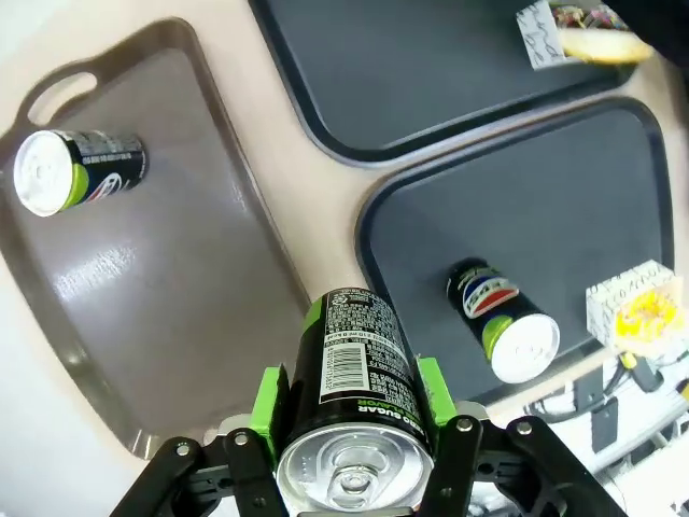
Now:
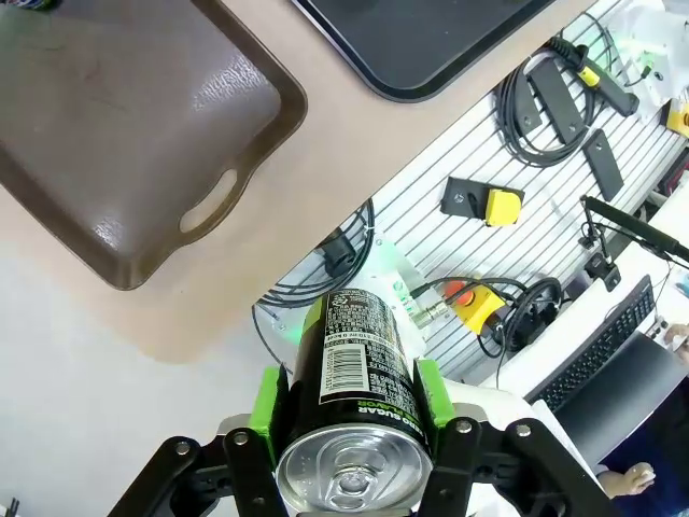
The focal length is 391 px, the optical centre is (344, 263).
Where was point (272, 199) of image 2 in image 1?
hidden
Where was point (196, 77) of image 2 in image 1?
[259, 337]
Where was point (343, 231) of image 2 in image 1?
hidden
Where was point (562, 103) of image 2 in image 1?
[591, 378]
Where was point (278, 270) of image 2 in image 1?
hidden
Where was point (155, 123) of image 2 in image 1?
[207, 357]
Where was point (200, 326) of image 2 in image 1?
hidden
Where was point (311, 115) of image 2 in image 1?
hidden
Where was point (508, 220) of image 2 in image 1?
hidden
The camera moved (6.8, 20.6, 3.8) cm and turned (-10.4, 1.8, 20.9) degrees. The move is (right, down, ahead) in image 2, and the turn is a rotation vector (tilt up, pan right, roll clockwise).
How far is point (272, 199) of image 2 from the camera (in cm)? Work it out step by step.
Match in image 1: hidden, so can't triangulate
Estimated depth ≈ 39.7 cm
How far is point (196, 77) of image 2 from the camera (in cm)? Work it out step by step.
Match in image 1: (259, 337)
Lens distortion: too large to triangulate
Estimated depth ≈ 32.1 cm
